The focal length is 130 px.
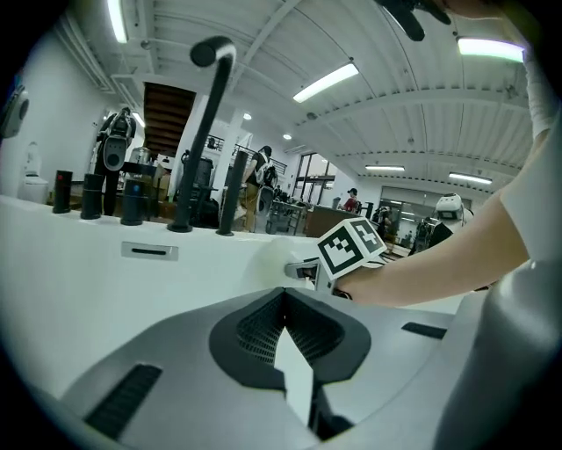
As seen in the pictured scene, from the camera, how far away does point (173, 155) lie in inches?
93.20

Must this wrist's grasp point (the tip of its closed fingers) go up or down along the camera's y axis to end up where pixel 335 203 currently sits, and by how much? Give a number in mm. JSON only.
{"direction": "up", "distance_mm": 273}

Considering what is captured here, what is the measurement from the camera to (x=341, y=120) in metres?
2.396

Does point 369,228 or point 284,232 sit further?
point 284,232

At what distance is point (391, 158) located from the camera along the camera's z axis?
10.019 feet

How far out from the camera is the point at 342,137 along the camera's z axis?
119.74 inches

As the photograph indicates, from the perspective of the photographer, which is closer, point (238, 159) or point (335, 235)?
point (335, 235)

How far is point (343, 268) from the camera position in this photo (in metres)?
0.170

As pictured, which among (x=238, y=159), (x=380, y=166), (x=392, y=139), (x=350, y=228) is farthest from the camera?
(x=380, y=166)

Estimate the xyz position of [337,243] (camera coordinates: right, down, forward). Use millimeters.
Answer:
(76, 25, 179)

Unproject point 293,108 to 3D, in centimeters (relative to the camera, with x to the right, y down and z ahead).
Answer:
(21.5, -261.2, 237.9)

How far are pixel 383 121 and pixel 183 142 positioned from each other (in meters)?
4.052

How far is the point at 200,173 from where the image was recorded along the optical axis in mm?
2415

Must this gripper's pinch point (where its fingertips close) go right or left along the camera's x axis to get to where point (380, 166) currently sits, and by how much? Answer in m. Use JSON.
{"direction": "right", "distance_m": 2.847}

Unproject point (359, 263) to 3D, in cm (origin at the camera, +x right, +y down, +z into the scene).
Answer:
(9.9, 4.9, 15.8)

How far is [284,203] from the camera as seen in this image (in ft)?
10.024

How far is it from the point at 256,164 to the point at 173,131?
9.918 feet

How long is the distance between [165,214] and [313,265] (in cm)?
279.7

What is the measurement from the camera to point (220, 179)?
239.7cm

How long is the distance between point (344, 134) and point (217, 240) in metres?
3.944

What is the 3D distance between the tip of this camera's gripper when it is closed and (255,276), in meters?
0.212

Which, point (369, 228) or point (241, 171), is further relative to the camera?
point (241, 171)

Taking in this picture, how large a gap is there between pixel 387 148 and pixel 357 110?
1.719m

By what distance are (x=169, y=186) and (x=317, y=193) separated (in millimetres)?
5333

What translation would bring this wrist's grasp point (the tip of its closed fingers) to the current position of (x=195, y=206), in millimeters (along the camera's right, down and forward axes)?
(-1197, -313, 1477)

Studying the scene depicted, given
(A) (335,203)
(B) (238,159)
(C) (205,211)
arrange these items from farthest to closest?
(C) (205,211), (A) (335,203), (B) (238,159)

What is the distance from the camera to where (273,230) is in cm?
291.4
